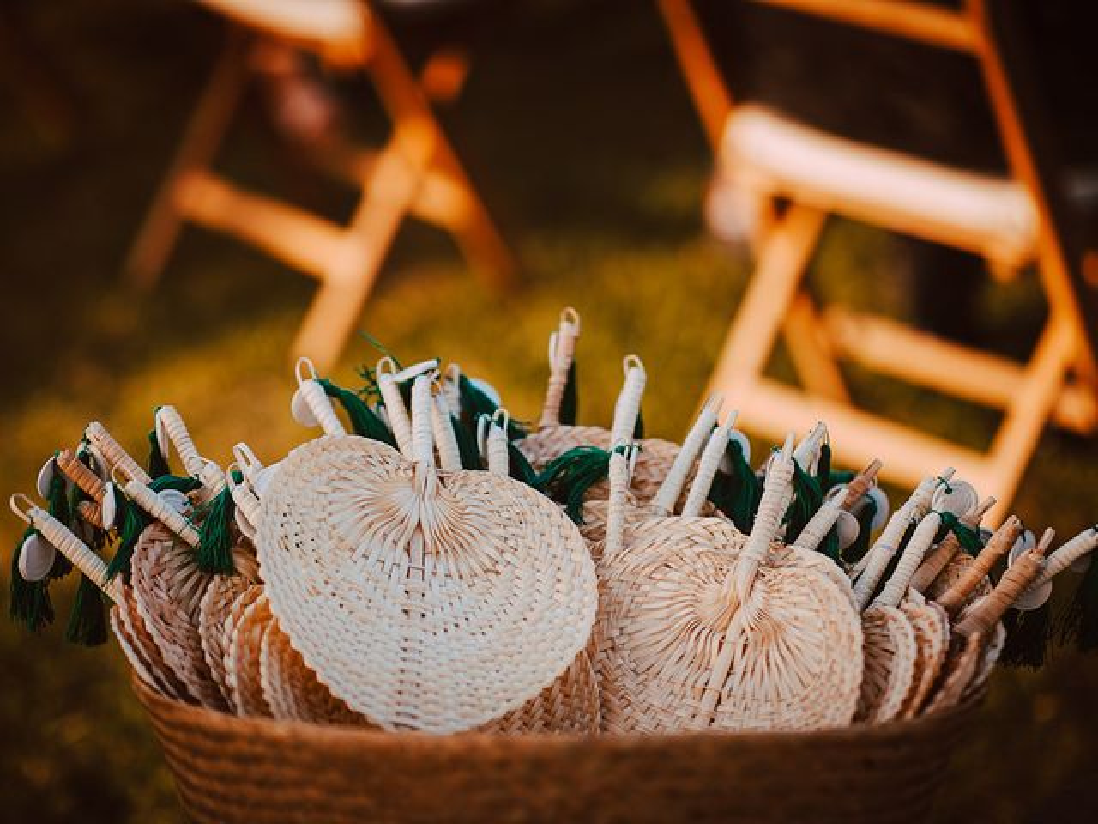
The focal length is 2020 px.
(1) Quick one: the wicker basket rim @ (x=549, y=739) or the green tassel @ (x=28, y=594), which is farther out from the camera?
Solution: the green tassel
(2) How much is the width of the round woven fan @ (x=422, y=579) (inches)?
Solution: ~9.1 in
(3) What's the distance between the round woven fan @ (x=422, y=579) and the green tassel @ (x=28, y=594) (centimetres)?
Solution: ~27.7 cm
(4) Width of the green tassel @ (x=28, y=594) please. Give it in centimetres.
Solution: ~2.8 cm
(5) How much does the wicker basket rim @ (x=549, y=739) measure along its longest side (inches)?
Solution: ~19.5 in
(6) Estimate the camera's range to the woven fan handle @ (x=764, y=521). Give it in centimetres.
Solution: ~133.0 cm
